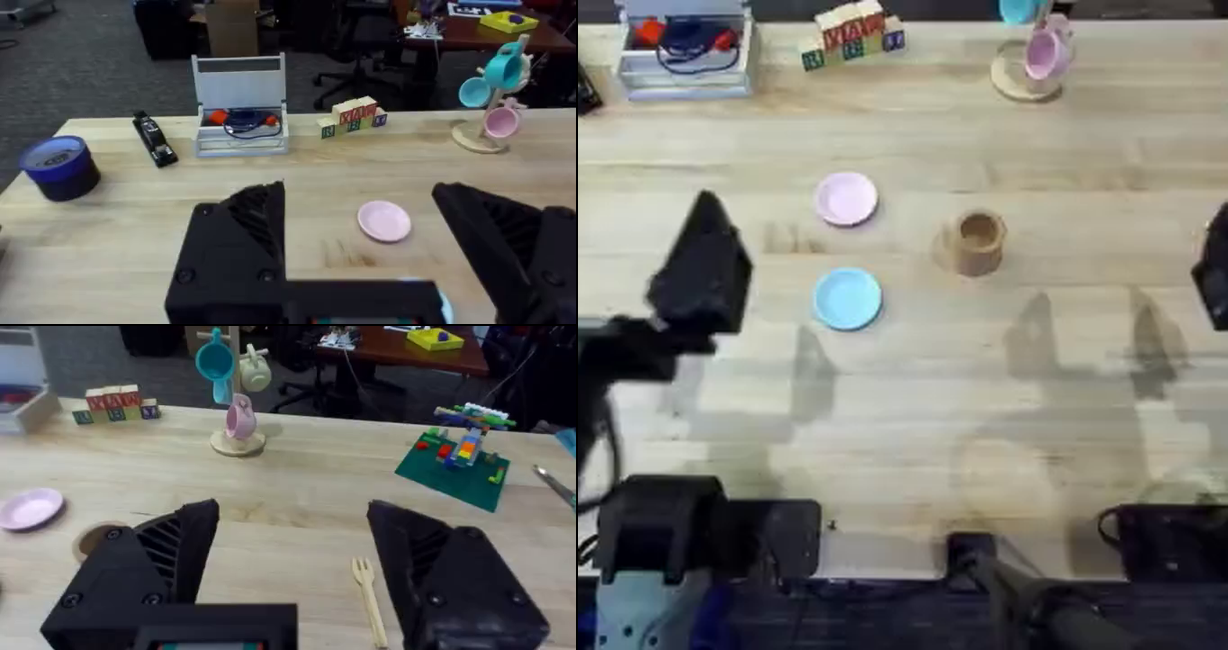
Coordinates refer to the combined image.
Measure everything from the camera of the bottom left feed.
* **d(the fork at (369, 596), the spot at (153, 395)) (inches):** 103.0
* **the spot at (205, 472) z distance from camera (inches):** 21.4
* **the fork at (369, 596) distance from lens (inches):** 15.1
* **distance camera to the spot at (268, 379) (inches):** 21.7
